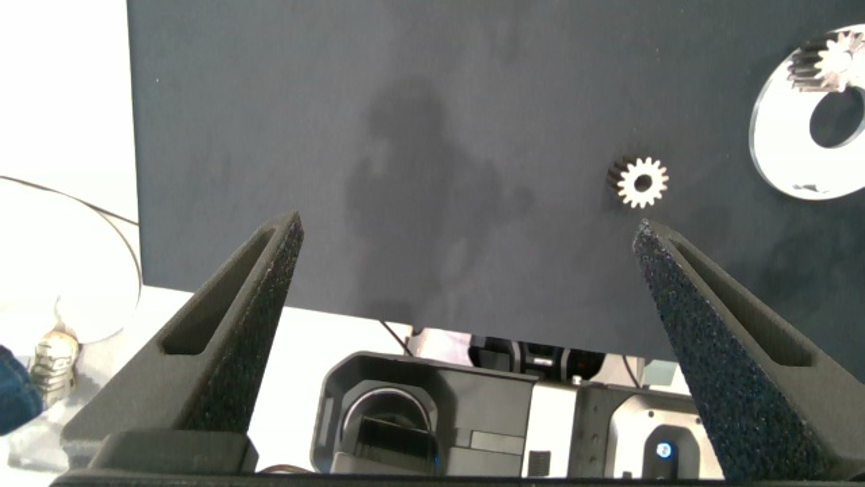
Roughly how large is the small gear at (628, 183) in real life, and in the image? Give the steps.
Actual span ≈ 4.4 cm
Edge pixels: (608, 183), (664, 183)
Span in pixels = 664 − 608 = 56 px
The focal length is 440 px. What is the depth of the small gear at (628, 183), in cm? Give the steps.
Distance from the camera = focal length × actual span / span in pixels = 440 × 4.4 / 56 = 34.6 cm
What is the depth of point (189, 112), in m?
0.359
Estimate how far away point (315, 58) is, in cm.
34.7
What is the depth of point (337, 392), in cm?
46.9
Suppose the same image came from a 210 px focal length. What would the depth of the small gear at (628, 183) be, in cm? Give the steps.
Distance from the camera = focal length × actual span / span in pixels = 210 × 4.4 / 56 = 16.5 cm
